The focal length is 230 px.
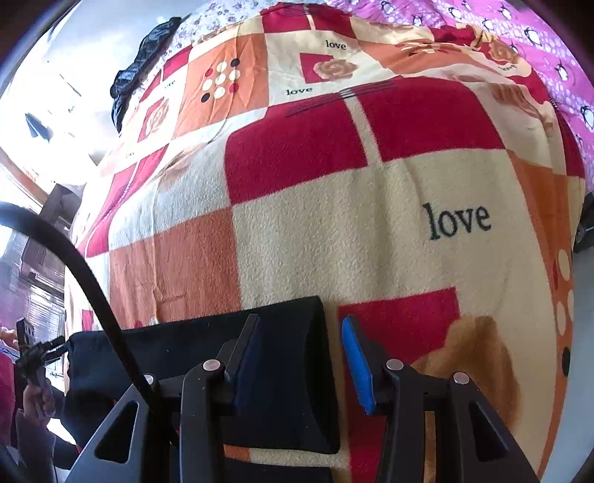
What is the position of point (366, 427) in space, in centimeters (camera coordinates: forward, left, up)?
(11.6, -4.5, -10.8)

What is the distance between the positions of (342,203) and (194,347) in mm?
168

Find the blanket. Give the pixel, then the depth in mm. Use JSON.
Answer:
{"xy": [334, 223], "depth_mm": 159}

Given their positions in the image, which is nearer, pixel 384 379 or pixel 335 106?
pixel 384 379

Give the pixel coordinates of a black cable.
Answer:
(89, 276)

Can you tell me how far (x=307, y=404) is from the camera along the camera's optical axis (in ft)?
0.421

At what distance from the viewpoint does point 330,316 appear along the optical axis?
15.2 centimetres

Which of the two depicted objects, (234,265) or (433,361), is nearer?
(433,361)

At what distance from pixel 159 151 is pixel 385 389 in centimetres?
60.4

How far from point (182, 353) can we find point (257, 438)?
9.8 centimetres

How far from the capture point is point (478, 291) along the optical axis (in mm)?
113

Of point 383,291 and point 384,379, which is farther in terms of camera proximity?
point 383,291

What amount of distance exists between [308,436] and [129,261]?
0.286m

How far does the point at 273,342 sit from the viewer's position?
6.02 inches

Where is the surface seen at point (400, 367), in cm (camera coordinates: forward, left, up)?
(7.3, -3.8, -4.0)

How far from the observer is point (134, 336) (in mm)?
206

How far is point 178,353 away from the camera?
177 mm

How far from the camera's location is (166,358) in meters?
0.179

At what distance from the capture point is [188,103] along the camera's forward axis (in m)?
0.443
